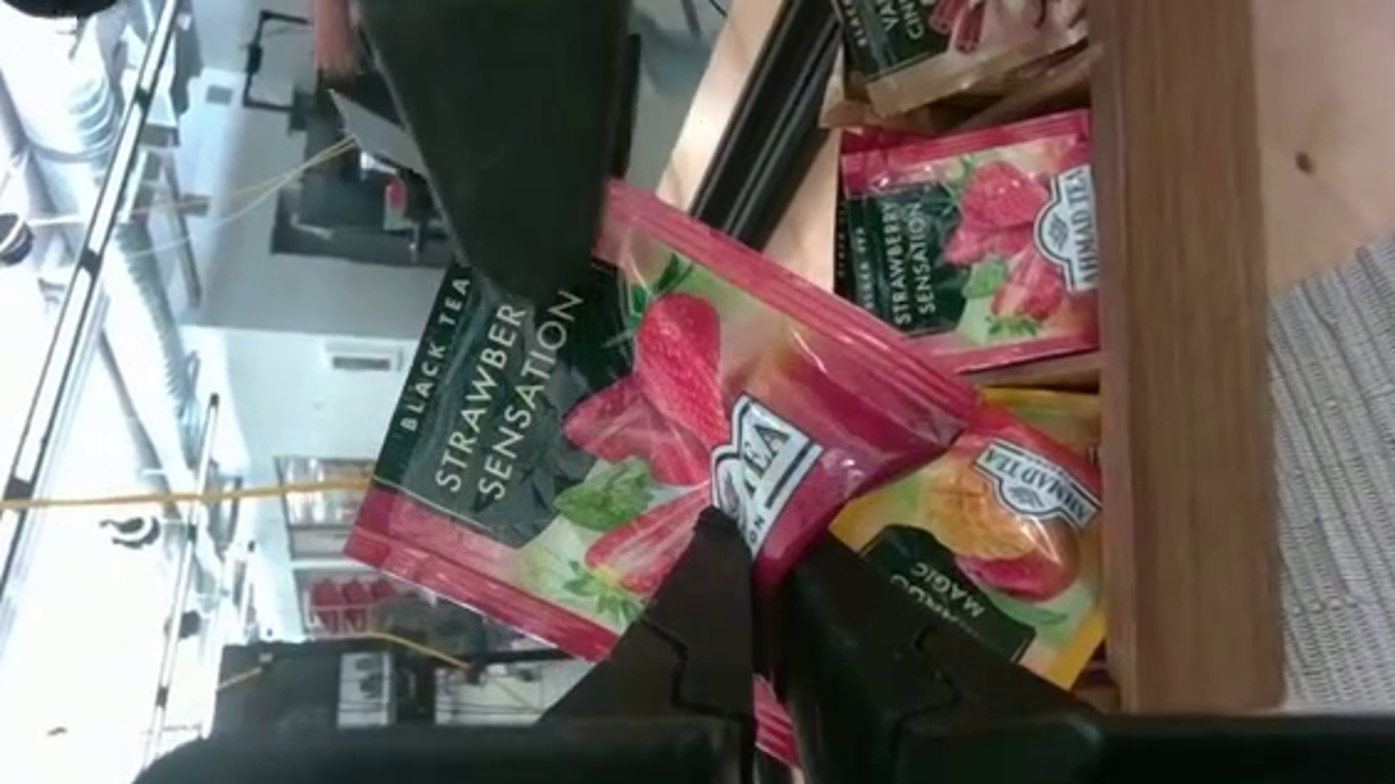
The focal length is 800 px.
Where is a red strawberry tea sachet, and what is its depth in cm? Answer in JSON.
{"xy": [970, 206], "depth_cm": 22.2}
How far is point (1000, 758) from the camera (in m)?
0.044
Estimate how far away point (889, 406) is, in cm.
9.3
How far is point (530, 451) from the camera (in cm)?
11.4
